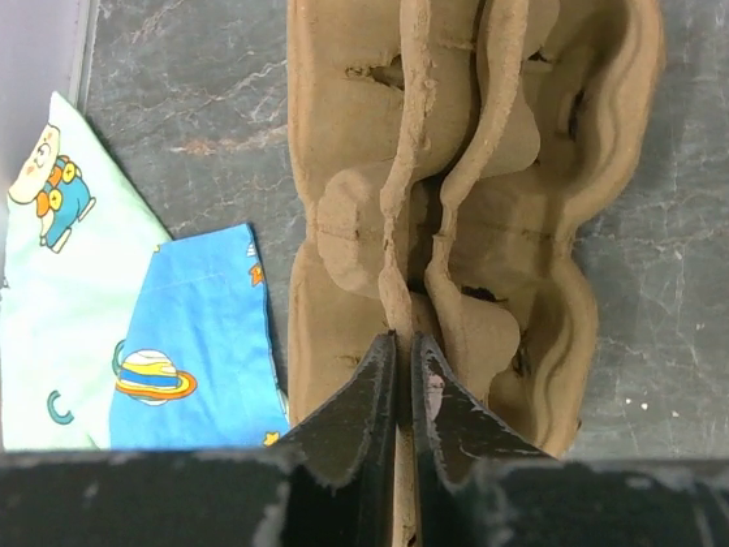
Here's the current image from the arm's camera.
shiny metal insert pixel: no shiny metal insert visible
nearer item, the brown pulp cup carrier at x=464, y=159 vs point x=680, y=236: the brown pulp cup carrier at x=464, y=159
point x=307, y=117 z distance from camera: 0.170 metres
